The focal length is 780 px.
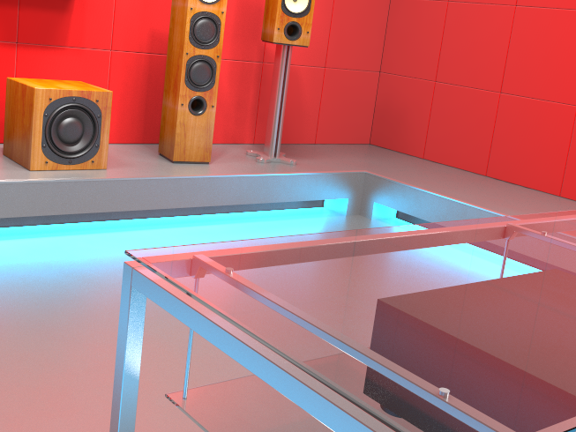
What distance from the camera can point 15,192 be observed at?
123 inches

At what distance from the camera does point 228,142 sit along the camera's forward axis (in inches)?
184

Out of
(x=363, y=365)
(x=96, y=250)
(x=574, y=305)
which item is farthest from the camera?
(x=96, y=250)

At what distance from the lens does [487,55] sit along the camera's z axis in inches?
182

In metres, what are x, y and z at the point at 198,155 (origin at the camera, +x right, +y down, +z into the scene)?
(-0.46, -0.31, 3.94)

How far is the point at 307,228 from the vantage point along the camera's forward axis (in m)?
3.97

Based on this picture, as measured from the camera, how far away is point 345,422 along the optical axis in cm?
69

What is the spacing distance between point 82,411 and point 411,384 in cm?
142

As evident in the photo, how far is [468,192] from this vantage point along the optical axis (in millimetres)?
4106

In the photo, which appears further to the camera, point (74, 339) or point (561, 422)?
point (74, 339)

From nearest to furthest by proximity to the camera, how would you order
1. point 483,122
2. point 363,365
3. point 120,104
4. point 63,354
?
1. point 363,365
2. point 63,354
3. point 120,104
4. point 483,122

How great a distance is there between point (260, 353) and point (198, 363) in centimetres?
157

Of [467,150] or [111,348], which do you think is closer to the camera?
[111,348]

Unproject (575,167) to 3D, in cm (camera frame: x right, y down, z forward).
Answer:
(154, -26, 423)

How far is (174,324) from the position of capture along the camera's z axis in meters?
2.56

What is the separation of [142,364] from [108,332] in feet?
0.78

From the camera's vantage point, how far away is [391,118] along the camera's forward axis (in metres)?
5.26

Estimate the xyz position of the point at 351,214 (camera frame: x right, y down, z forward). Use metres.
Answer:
(0.35, -0.01, 4.36)

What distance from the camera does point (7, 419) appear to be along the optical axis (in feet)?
6.14

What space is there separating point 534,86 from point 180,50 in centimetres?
200

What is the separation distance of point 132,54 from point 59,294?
1857 mm

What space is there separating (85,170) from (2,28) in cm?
86
